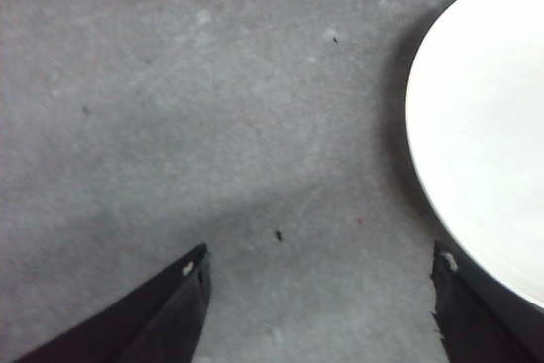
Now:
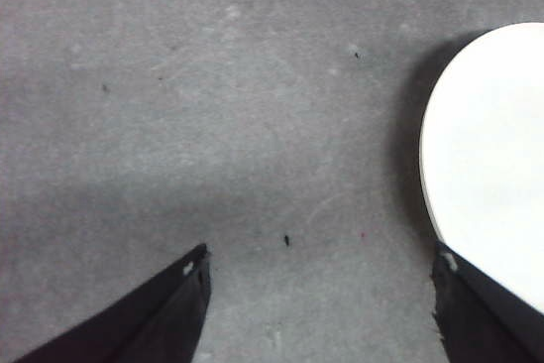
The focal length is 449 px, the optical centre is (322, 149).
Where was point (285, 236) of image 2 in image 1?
[277, 232]
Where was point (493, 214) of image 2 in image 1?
[500, 182]
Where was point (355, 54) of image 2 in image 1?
[333, 38]
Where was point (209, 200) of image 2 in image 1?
[196, 205]
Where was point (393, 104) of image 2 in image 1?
[379, 83]
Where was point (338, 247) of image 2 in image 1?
[334, 237]
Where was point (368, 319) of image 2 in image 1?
[373, 308]
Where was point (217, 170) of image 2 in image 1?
[201, 174]
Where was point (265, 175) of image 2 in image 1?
[250, 173]
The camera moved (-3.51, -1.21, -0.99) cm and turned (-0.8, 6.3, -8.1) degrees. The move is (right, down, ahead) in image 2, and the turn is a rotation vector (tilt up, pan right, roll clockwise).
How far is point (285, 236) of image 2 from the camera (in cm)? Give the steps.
Match in image 1: (277, 232)
Lens distortion: small
Without the rotation = (277, 232) rotated by (0.8, -6.3, 8.1) degrees = (216, 216)
Shift in x = 216 - 285 = -69 px
Pixels from centre = 216 - 322 = -106 px
Depth = (focal length · move right - pixels from centre · move ahead) / shift = (449 · (-3.51) - (-106) · (-0.99)) / (-69) = (-1575.99 - 104.94) / (-69) = -1680.93 / (-69) = 24.4 cm
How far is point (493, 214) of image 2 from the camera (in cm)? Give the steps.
Match in image 1: (500, 182)
Lens distortion: small
Without the rotation = (500, 182) rotated by (0.8, -6.3, 8.1) degrees = (439, 195)
Shift in x = 439 - 493 = -54 px
Pixels from centre = 439 - 322 = 117 px
Depth = (focal length · move right - pixels from centre · move ahead) / shift = (449 · (-3.51) - 117 · (-0.99)) / (-54) = (-1575.99 - (-115.83)) / (-54) = -1460.16 / (-54) = 27.0 cm
